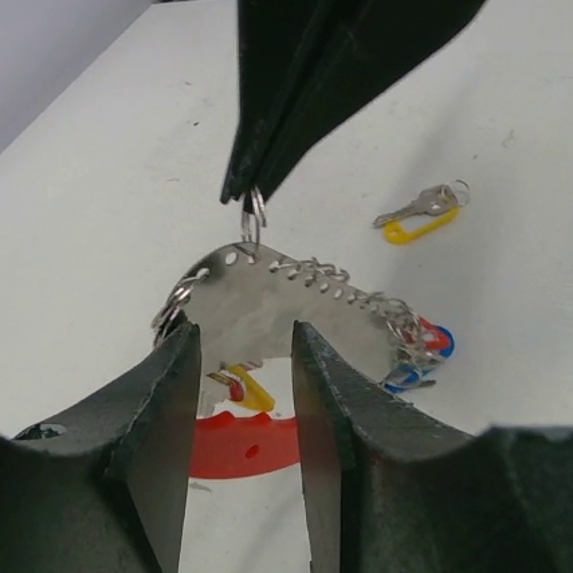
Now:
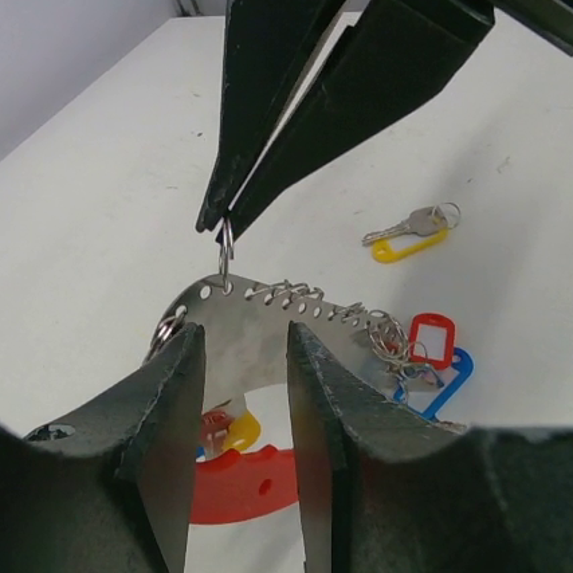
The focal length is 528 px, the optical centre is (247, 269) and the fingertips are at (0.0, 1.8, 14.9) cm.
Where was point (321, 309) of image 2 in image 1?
[343, 291]
